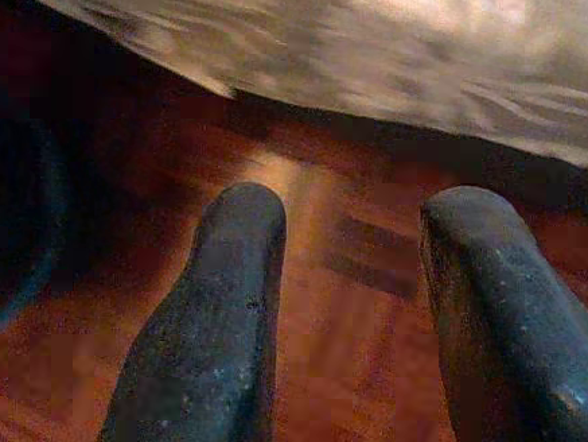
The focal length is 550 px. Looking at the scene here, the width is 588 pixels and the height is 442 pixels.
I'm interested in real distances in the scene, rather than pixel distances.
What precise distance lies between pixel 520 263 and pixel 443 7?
0.901 ft

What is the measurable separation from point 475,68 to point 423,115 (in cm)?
8.9

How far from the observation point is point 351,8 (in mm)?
328

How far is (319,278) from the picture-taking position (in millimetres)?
725

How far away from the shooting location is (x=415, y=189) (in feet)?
2.311

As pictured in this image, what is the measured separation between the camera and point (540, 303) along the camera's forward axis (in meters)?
0.064

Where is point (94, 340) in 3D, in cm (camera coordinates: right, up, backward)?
(-29.4, -17.4, -82.5)

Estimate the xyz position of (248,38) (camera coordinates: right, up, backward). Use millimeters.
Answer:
(-36, 140, -410)

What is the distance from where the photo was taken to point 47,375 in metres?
0.836

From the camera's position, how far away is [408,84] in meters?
0.385

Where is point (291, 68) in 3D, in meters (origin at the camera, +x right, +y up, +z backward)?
(-0.003, 0.121, -0.426)

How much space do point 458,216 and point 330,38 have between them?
0.303 meters

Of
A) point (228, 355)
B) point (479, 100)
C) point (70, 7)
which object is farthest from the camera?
point (70, 7)

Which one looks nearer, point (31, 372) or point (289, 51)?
point (289, 51)

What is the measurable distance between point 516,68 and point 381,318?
44.3 cm

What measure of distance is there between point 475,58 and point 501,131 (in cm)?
8.8

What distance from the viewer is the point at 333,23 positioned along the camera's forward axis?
348mm

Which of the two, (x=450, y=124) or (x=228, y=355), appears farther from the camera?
(x=450, y=124)

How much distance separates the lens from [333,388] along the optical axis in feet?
2.340

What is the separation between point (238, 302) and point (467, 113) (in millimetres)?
362

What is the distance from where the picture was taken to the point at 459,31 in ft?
1.022

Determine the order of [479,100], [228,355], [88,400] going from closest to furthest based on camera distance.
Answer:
[228,355] → [479,100] → [88,400]

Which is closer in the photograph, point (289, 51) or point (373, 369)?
point (289, 51)
